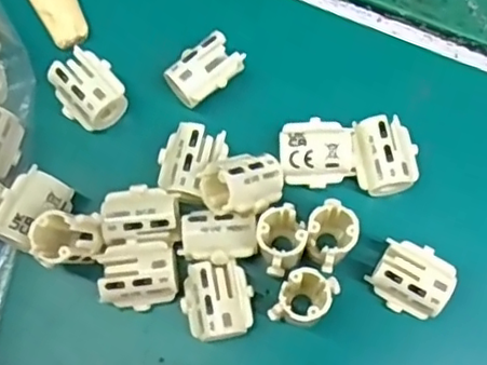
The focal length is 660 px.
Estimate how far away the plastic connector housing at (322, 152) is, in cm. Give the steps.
Edge pixels: (279, 152), (353, 152)
Actual span ≈ 2.3 cm
Apparent span = 353 − 279 = 74 px
Depth = focal length × actual span / apparent span = 660 × 2.3 / 74 = 20.5 cm
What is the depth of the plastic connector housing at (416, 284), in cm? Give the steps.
Edge pixels: (379, 259), (448, 301)
Actual span ≈ 2.4 cm
Apparent span = √((448 − 379)² + (301 − 259)²) = 81 px
Depth = focal length × actual span / apparent span = 660 × 2.4 / 81 = 19.6 cm
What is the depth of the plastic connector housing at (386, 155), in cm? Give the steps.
Edge pixels: (384, 114), (384, 196)
Actual span ≈ 2.5 cm
Apparent span = 196 − 114 = 82 px
Depth = focal length × actual span / apparent span = 660 × 2.5 / 82 = 20.1 cm
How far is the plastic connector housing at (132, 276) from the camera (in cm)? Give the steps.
Edge pixels: (97, 282), (177, 282)
Actual span ≈ 2.3 cm
Apparent span = 177 − 97 = 80 px
Depth = focal length × actual span / apparent span = 660 × 2.3 / 80 = 19.0 cm
